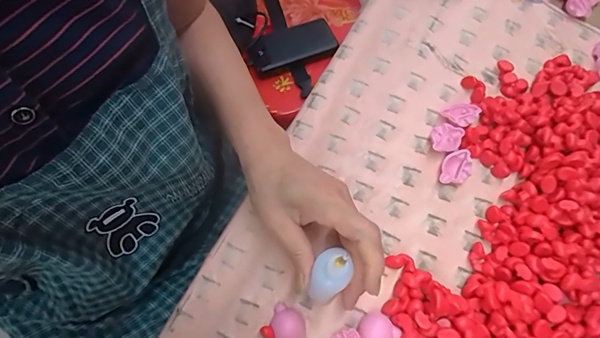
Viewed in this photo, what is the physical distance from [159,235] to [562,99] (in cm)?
42.1

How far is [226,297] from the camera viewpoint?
1.106 ft

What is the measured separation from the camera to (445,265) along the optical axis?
357 mm

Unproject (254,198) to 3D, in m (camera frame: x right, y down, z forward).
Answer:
(-0.038, 0.024, 0.320)

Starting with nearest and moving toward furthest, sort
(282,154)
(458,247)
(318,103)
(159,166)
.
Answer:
(159,166) < (282,154) < (458,247) < (318,103)

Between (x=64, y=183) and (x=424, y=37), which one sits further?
(x=424, y=37)

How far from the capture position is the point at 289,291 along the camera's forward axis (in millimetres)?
341

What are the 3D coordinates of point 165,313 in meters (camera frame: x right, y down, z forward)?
(-0.151, 0.162, 0.439)

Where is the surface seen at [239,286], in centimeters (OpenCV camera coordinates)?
(-5.2, 10.2, 34.0)

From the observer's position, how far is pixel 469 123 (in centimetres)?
39.2

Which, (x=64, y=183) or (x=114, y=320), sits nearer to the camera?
(x=64, y=183)

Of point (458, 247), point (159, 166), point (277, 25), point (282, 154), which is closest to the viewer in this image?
point (159, 166)

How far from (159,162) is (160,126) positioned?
0.027 metres

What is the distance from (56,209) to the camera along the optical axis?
0.858 ft

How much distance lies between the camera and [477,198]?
1.255ft

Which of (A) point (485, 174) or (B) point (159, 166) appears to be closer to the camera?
(B) point (159, 166)

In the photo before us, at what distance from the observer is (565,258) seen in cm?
33.7

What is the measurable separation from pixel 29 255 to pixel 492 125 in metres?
0.410

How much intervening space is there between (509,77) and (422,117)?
0.357ft

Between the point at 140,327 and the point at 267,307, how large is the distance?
181mm

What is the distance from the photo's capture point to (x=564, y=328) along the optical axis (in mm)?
323

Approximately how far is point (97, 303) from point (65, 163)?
175mm

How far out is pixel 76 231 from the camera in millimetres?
288
